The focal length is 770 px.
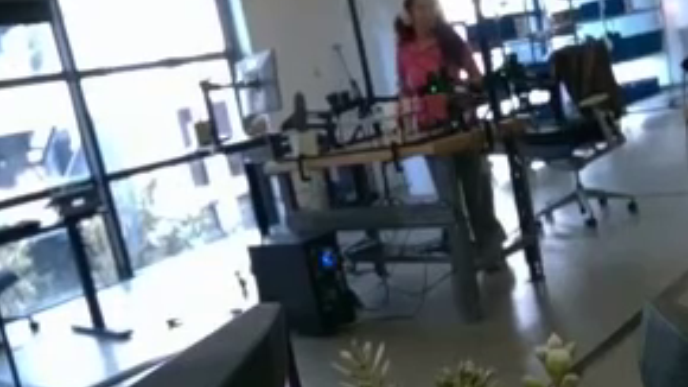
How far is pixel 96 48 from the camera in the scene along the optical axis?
447.6 centimetres

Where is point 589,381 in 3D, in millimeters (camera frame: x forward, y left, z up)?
(2511, -823, -626)

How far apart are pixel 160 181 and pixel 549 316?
2.432 metres

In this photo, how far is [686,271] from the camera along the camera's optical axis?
323.9 cm

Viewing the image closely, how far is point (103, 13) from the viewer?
14.801ft

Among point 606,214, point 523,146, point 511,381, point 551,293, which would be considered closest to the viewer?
point 511,381

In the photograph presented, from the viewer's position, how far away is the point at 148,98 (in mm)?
4586

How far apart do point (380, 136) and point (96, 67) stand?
188.2 cm

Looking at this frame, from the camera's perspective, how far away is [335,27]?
4878 millimetres

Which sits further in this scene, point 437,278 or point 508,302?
point 437,278

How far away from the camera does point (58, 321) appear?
12.858ft

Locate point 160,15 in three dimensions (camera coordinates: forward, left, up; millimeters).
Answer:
(4654, 1056, 1033)

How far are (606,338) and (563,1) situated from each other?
2.410m

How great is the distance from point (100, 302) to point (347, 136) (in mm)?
1609

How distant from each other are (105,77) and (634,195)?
10.199ft

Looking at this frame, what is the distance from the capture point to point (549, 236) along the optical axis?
4.273 meters

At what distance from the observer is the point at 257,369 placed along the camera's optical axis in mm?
90

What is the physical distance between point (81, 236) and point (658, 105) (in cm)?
324.6

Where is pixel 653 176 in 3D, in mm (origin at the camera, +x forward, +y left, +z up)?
(4418, -1823, 99)

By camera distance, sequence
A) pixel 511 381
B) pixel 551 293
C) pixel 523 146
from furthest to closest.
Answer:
pixel 523 146 > pixel 551 293 > pixel 511 381

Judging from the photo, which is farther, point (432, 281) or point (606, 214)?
point (606, 214)

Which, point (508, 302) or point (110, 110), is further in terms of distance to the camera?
point (110, 110)

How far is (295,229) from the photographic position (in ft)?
11.798
